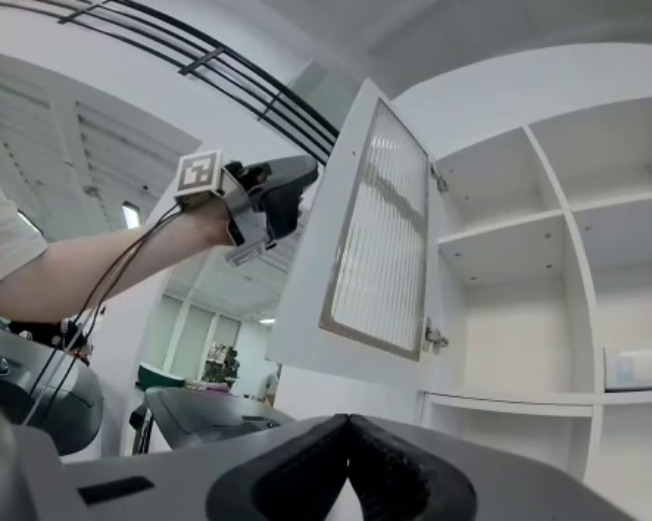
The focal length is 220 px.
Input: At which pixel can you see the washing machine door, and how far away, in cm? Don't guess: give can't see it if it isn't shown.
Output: can't see it
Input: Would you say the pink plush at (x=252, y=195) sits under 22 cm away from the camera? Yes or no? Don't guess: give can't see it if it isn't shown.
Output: can't see it
Input: Do you have the cabinet door in sight? Yes or no?
Output: yes
